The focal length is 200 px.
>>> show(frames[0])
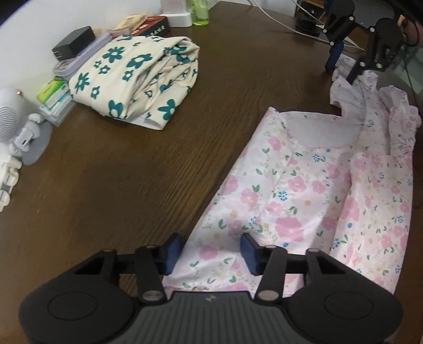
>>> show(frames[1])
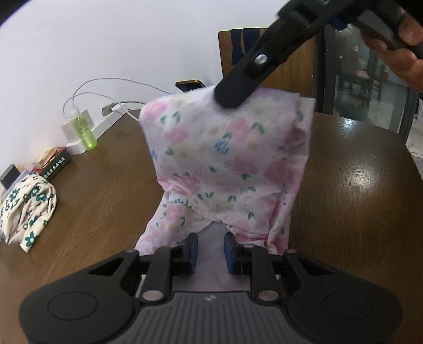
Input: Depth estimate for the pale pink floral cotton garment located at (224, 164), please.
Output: approx. 13.4 centimetres
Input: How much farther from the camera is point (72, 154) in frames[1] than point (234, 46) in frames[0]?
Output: 15.5 centimetres
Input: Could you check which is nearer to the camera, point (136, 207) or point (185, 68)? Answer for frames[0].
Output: point (136, 207)
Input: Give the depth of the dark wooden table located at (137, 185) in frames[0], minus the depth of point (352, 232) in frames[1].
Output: 4.3 centimetres
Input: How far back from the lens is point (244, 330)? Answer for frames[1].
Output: approx. 4.3 centimetres
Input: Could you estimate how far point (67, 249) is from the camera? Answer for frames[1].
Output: approx. 20.1 centimetres
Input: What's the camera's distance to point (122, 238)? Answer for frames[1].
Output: approx. 20.1 centimetres
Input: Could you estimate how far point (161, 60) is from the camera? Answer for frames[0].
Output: approx. 19.0 centimetres
